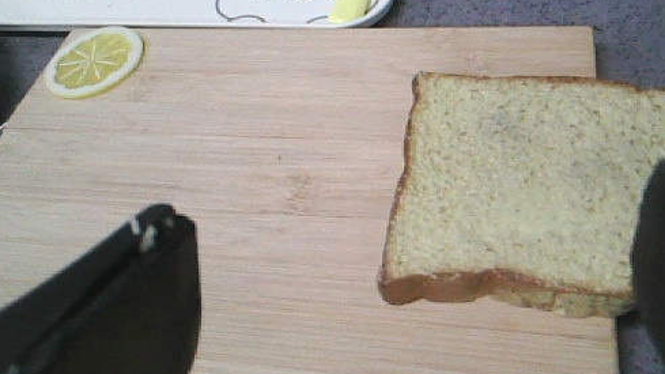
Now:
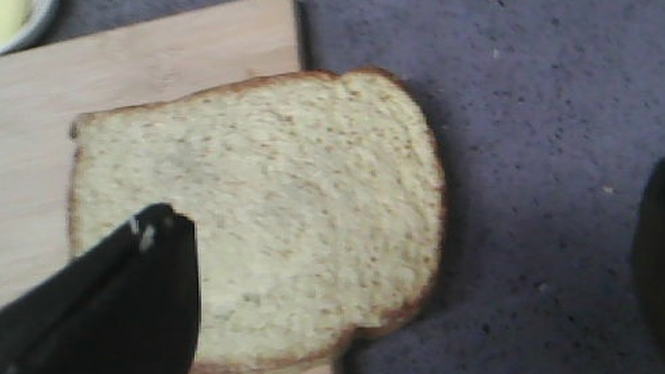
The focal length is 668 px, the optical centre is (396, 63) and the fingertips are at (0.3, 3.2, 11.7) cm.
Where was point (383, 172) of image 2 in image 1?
out of view
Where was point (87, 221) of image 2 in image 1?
[421, 145]
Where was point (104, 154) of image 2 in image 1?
[437, 102]
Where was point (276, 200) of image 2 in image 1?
[582, 168]
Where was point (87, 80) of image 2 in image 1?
[416, 58]
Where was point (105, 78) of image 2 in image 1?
[431, 59]
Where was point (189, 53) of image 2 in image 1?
[502, 56]
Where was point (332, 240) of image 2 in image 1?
[632, 211]
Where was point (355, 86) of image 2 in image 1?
[659, 101]
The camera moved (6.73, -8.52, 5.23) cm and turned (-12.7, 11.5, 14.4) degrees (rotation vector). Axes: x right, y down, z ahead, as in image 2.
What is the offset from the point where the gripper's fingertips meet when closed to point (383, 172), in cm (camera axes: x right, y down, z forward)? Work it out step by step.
In image 1: out of view, so can't triangulate
Depth ≈ 25.3 cm
Right of the camera = (x − centre x) × depth ÷ focal length = (383 − 396) × 25.3 ÷ 668 = -0.5 cm
Down from the camera = (y − centre y) × depth ÷ focal length = (172 − 63) × 25.3 ÷ 668 = 4.1 cm
From the fingertips = (right, down, depth) − fingertips = (-0.5, 4.1, 25.3) − (0.3, 3.2, 11.7) = (-0.8, 0.9, 13.6) cm
Would closing now pinch that exact spot? no
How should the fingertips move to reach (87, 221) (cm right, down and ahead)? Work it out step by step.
In image 1: (421, 145)
Lens distortion: small
With the camera's turn undone = (421, 145) rotated by (12.7, -11.5, -14.4) degrees = (288, 6)
Shift in y = 6 − 221 = -215 px
Pixels from centre = 6 − 63 = -57 px
Depth = (focal length × move down − pixels from centre × move ahead) ÷ shift = (668 × (-8.52) − (-57) × 5.23) ÷ (-215) = (-5691.36 − (-298.11)) ÷ (-215) = -5393.25 ÷ (-215) = 25.1 cm
Right of the camera = (x − centre x) × depth ÷ focal length = (87 − 396) × 25.1 ÷ 668 = -11.6 cm
Down from the camera = (y − centre y) × depth ÷ focal length = (221 − 63) × 25.1 ÷ 668 = 5.9 cm
From the fingertips = (right, down, depth) − fingertips = (-11.6, 5.9, 25.1) − (0.3, 3.2, 11.7) = (-11.9, 2.7, 13.4) cm
Would closing now pinch that exact spot? no
